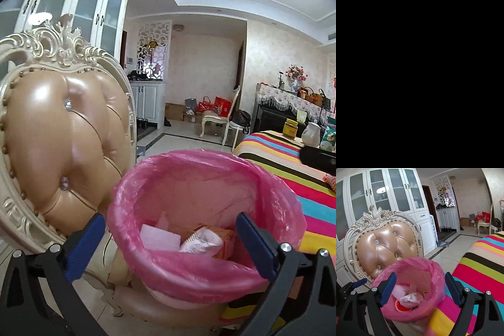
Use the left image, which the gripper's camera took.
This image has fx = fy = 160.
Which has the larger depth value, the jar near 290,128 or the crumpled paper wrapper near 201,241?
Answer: The jar.
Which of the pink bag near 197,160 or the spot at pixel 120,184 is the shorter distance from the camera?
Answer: The spot at pixel 120,184.
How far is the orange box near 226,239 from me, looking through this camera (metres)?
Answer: Roughly 0.221 meters.
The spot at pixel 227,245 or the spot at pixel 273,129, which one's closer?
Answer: The spot at pixel 227,245.
